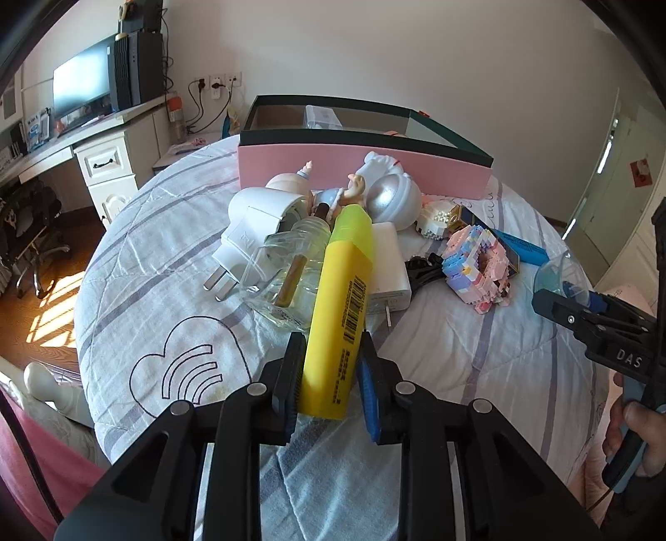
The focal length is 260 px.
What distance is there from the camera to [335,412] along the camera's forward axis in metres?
0.084

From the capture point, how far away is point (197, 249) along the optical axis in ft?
0.520

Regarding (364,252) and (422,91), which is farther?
(422,91)

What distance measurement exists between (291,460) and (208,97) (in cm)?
147.9

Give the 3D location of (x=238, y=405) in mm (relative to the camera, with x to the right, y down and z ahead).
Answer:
(-26, 39, 66)

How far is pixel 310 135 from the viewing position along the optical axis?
195 mm

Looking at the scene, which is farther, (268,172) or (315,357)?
(268,172)

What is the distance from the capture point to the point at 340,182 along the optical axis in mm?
233

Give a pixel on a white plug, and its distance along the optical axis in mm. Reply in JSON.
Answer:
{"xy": [254, 225], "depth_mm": 124}

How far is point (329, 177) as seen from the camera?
22.6 cm

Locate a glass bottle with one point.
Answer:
(287, 275)

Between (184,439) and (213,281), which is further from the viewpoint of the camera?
(213,281)

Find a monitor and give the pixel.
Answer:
(83, 92)

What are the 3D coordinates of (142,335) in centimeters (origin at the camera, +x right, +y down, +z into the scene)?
(-10.0, 3.3, 11.0)

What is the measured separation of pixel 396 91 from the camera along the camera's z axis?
1.128m

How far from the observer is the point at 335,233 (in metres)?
0.119

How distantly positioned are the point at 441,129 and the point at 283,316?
1.214 feet

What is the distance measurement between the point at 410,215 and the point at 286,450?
0.554 feet

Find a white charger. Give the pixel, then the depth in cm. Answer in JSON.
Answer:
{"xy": [387, 266], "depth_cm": 13.2}

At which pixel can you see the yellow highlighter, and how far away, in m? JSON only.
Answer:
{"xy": [341, 308], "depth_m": 0.097}

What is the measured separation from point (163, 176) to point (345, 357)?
277mm

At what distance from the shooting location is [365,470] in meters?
0.081
